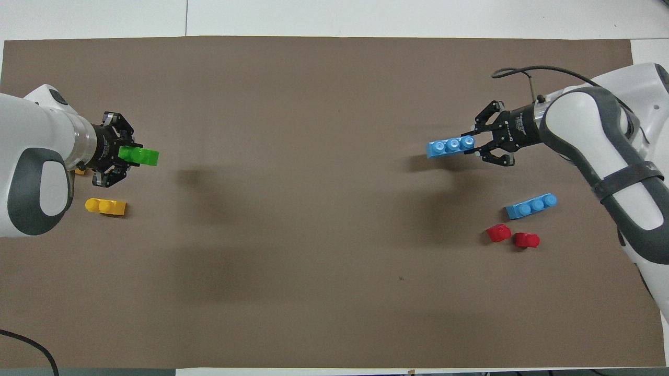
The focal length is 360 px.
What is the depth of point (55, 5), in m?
0.924
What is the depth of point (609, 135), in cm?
44.0
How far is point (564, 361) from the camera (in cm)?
81.3
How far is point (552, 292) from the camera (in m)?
0.831
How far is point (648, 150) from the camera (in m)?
0.496
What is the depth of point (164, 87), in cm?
88.3
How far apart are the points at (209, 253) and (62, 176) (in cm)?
41.7
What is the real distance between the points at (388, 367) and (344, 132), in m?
0.558
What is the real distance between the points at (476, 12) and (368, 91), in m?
0.351
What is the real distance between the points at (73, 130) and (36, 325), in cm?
59.0
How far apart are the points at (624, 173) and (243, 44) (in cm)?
81.3
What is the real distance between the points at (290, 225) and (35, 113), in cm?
51.7
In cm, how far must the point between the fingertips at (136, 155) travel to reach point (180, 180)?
13.5
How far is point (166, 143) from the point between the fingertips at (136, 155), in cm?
14.1
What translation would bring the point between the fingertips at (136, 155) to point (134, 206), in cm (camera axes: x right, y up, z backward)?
-6.9, -11.1, -11.3
